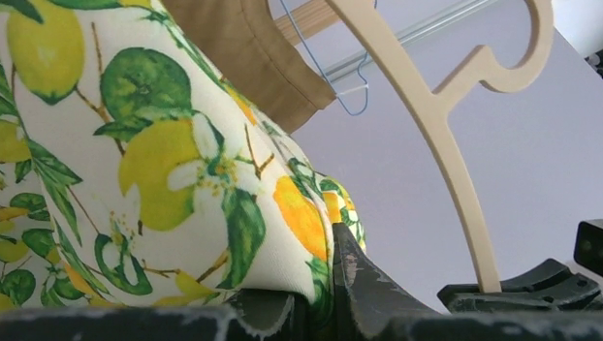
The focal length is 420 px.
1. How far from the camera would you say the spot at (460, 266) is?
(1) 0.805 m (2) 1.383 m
(1)
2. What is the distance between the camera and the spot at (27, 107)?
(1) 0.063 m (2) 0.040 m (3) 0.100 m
(3)
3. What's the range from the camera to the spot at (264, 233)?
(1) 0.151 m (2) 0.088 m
(2)
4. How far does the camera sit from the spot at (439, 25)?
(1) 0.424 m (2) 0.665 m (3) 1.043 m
(3)
